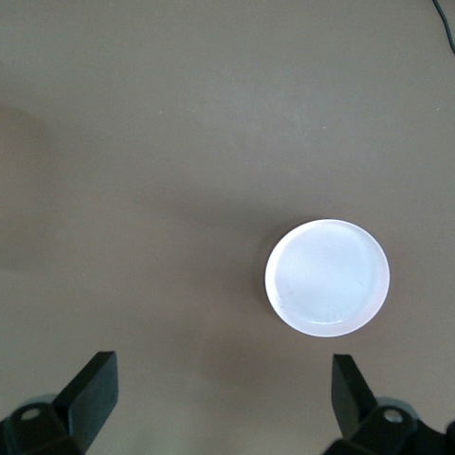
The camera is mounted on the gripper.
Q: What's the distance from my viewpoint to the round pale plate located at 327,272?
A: 56.3 centimetres.
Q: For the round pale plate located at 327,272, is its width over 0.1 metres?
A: Yes.
